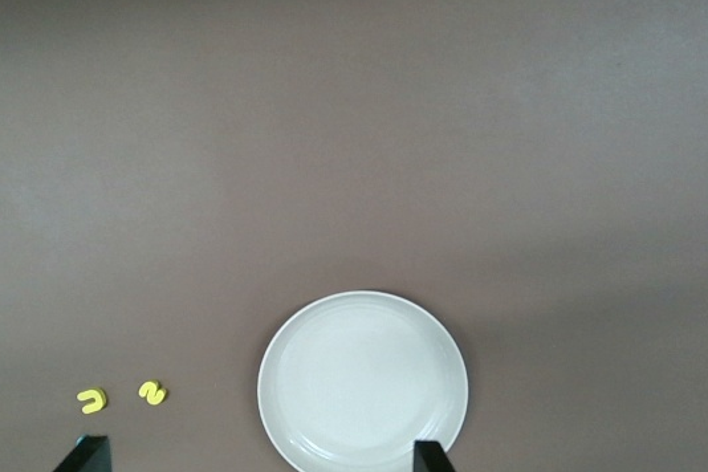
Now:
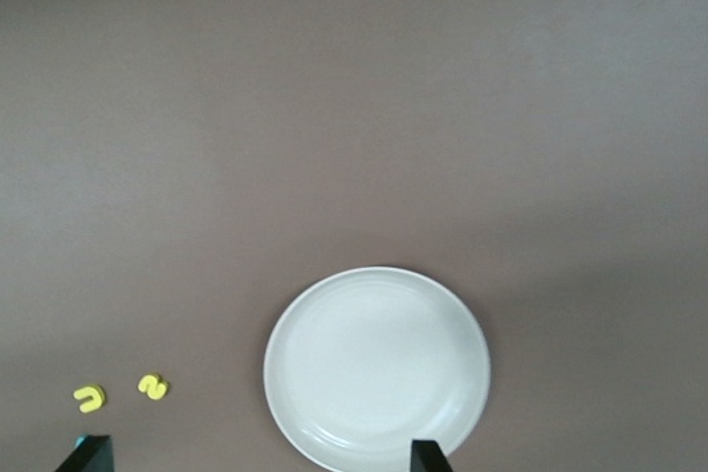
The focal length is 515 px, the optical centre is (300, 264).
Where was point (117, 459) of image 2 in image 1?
[114, 461]
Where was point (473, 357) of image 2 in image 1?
[455, 380]
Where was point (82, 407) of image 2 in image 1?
[84, 409]
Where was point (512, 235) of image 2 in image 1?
[495, 267]
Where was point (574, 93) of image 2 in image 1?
[557, 140]
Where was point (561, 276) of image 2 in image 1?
[540, 308]
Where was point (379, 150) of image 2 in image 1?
[375, 183]
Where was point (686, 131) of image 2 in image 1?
[658, 181]
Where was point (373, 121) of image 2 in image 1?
[370, 156]
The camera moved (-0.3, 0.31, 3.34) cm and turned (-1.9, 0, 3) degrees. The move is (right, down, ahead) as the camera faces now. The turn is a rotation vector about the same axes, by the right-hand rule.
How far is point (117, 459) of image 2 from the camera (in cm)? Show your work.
Same point in image 1: (114, 461)
Lens distortion: small
Corrected for the turn = (114, 461) rotated by (1.9, 0, -3) degrees = (126, 451)
Shift in x = 126 - 117 = 9 px, too small to triangulate
Depth by eye ~ 50.5 cm
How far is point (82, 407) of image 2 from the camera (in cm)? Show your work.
Same point in image 1: (84, 409)
Lens distortion: small
Corrected for the turn = (84, 409) rotated by (1.9, 0, -3) degrees = (93, 402)
Shift in x = 93 - 82 = 11 px
Pixels from centre = 93 - 300 = -207 px
Depth = (focal length * move right - pixels from centre * move ahead) / shift = (515 * (-0.3) - (-207) * 3.34) / 11 = (-154.5 - (-691.38)) / 11 = 536.88 / 11 = 48.8 cm
